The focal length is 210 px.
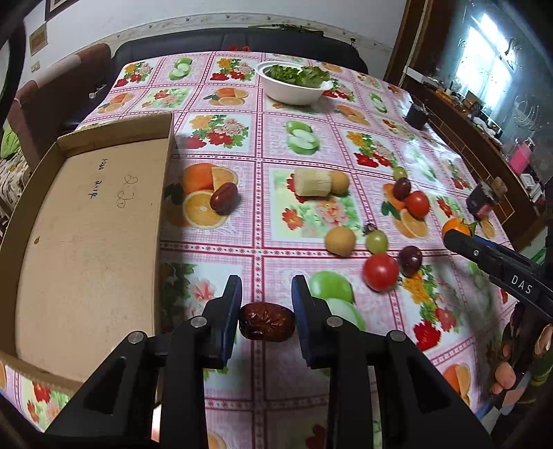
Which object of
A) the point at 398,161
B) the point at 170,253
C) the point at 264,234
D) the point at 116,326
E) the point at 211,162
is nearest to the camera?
the point at 116,326

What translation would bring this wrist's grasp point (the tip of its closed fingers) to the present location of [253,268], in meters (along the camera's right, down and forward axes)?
(-0.009, -0.002, 0.037)

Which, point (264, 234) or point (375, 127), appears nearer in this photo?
point (264, 234)

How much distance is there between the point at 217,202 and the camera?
0.182 meters

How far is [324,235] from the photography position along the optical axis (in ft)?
0.636

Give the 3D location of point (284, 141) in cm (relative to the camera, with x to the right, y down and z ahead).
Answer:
(2.5, -11.6, 27.2)

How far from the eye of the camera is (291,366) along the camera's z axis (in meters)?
0.125

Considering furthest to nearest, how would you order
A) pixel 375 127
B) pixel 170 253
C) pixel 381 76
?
pixel 381 76 → pixel 375 127 → pixel 170 253

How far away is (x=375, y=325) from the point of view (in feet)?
0.479

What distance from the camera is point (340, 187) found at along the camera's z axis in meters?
0.214

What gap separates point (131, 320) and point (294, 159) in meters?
0.241

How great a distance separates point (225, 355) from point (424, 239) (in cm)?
25.3

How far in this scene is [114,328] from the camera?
11.5 centimetres

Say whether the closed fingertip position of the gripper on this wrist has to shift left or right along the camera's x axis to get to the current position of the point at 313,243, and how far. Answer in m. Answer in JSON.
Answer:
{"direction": "right", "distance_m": 0.043}

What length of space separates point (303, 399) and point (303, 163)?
243 mm

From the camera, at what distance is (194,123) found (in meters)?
0.277

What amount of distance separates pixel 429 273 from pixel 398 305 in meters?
0.067

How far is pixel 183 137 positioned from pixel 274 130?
12.8 centimetres

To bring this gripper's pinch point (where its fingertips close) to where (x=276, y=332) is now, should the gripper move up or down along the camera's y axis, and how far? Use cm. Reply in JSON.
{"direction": "down", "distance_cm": 2.1}

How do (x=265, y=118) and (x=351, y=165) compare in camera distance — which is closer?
(x=351, y=165)

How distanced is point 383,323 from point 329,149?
0.229 m

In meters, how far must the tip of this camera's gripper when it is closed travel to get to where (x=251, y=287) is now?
0.032

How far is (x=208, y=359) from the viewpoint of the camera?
64 millimetres

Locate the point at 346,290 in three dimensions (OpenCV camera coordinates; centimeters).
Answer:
(6.8, 5.3, 16.4)

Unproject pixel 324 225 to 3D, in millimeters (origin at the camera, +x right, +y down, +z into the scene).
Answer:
(56, -1, 200)

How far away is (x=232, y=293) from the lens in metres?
0.099
